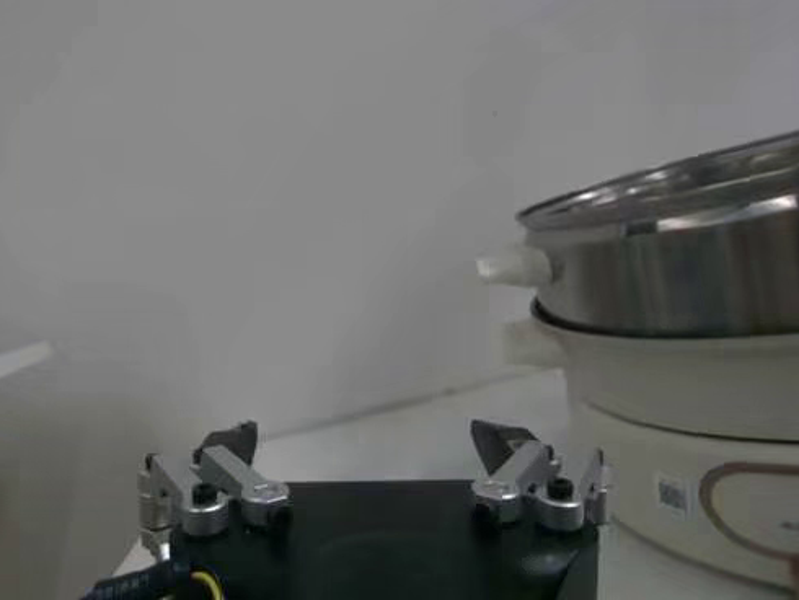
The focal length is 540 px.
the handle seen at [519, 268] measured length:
4.7 cm
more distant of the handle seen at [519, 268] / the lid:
the handle
